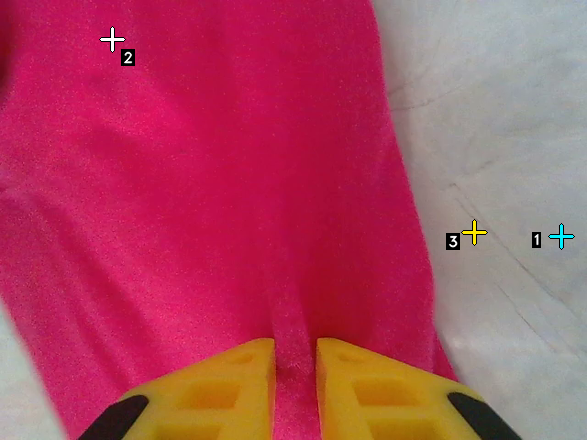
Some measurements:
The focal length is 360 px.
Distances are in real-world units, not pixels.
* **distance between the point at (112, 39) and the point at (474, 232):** 13cm
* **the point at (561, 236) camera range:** 9cm
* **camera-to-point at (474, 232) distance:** 10cm
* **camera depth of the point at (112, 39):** 12cm
